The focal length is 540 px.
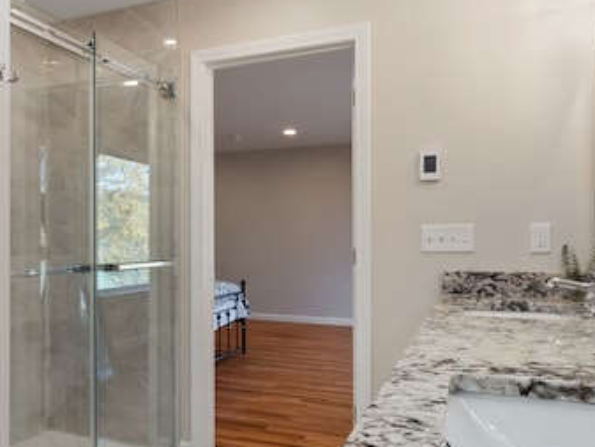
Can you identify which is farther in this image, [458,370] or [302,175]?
[302,175]

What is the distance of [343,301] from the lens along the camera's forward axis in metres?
7.51

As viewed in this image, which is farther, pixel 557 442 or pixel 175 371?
pixel 175 371

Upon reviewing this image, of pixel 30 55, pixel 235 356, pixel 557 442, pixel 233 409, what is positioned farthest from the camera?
pixel 235 356

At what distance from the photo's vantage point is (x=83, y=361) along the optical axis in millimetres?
2434

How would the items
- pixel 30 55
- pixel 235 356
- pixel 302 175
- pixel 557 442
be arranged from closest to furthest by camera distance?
pixel 557 442 → pixel 30 55 → pixel 235 356 → pixel 302 175

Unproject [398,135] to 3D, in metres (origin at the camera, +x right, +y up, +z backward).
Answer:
(0.44, 0.39, -2.57)

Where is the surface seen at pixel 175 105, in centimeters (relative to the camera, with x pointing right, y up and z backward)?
(-66, 63, -287)

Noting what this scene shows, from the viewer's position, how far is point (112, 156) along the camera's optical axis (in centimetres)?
260

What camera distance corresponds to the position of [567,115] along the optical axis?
2415 mm

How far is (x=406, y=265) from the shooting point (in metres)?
2.53

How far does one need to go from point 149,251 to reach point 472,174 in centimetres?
158

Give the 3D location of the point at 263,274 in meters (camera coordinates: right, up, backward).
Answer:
(-0.51, -0.75, -7.82)

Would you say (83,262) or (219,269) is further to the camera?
(219,269)

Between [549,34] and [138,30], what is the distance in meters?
2.00

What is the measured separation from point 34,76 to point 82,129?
303 millimetres

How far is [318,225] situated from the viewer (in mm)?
7645

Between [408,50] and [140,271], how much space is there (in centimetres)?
165

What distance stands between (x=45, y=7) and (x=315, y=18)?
5.06 ft

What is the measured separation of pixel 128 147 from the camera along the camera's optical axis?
107 inches

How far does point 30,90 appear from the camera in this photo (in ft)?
7.52

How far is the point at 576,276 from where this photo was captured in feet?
7.54

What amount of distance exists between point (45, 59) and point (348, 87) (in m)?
3.11
